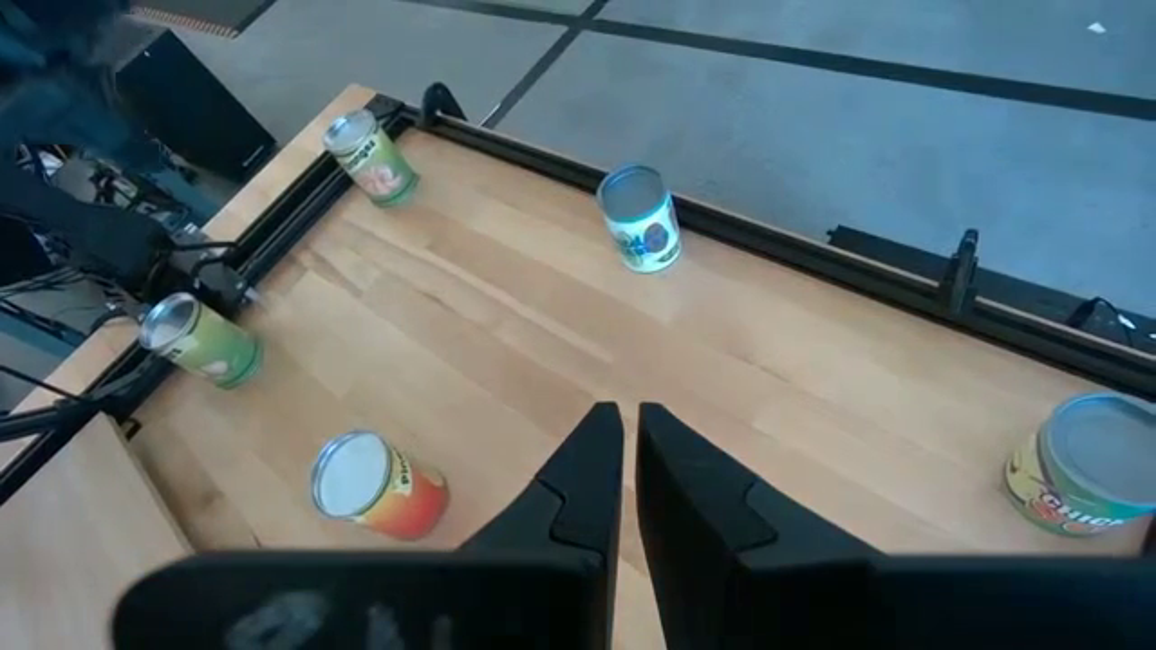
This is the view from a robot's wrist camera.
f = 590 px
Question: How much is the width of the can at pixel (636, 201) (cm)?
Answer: approximately 5.9 centimeters

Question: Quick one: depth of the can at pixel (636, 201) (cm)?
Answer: approximately 51.7 centimeters

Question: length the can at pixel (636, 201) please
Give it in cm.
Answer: approximately 10.1 centimeters

